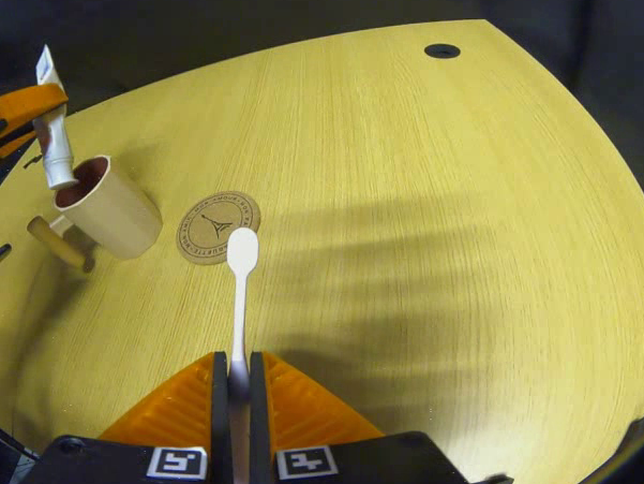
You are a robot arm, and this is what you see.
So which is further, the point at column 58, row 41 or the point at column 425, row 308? The point at column 58, row 41.
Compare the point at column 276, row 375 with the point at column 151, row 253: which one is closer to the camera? The point at column 276, row 375.
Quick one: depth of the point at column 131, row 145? 468 mm.
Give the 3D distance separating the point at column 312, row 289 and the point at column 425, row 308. 87 mm.
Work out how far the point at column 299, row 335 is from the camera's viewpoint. 239 mm.
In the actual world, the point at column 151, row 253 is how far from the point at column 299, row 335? 189 mm.
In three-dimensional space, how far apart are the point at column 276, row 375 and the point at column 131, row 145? 503 mm.
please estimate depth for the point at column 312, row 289 260 mm.
